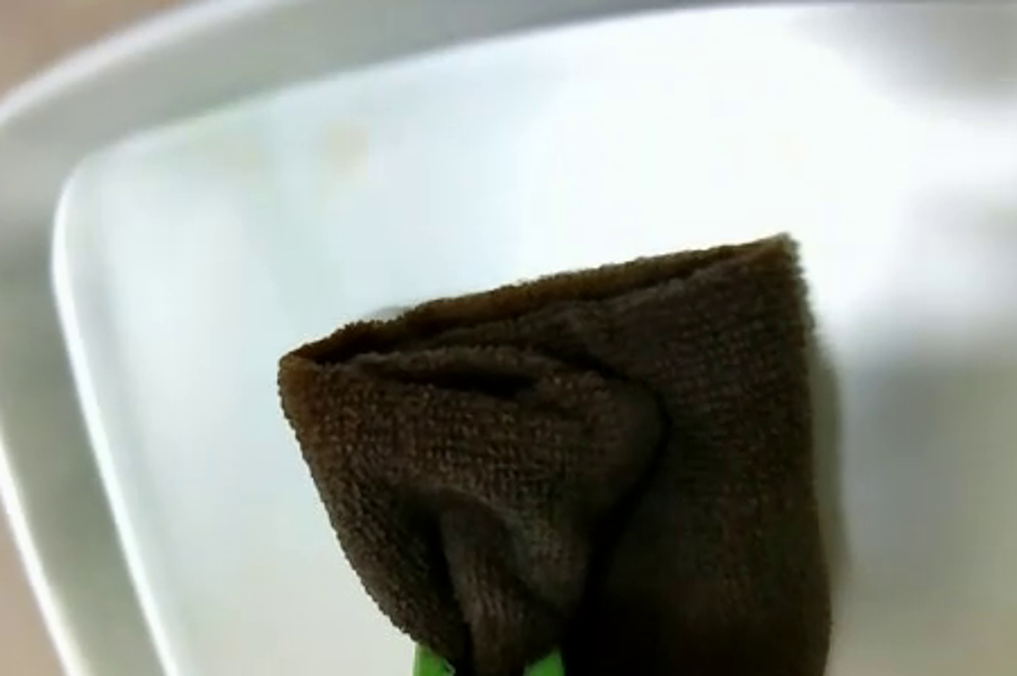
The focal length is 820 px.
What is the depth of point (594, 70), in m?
0.118
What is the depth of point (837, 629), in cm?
13.0
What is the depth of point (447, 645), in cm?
12.1
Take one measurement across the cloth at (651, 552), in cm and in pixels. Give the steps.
Real size ≈ 6.6 cm
Edges: (412, 637), (814, 495)
Size in the image = √((814 − 412)² + (637 − 495)²) = 426 px
